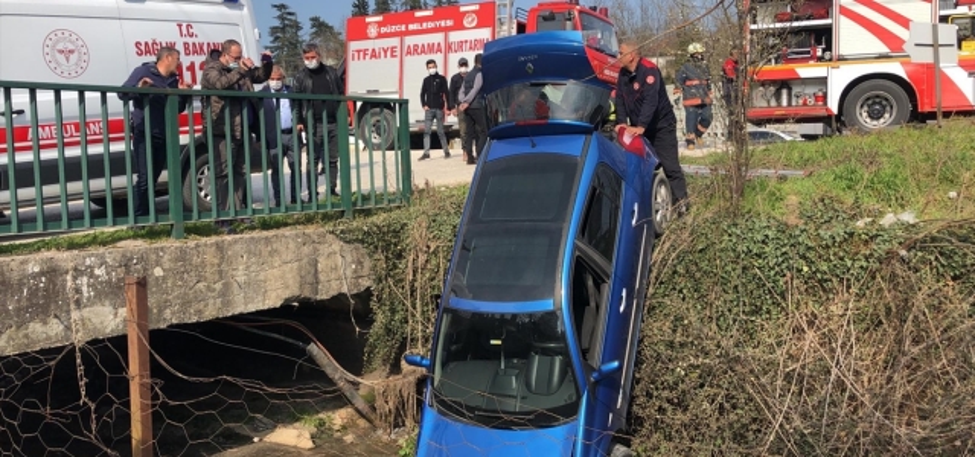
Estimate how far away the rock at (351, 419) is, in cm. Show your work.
Endpoints: (332, 426), (370, 424)
Actual size ≈ 36.0 cm
Size in pixels = sqrt((370 - 332)^2 + (426 - 424)^2) = 38 px
Focal length ≈ 940 px
Distance = focal length * actual size / size in pixels = 940 * 36.0 / 38 = 890.5 cm
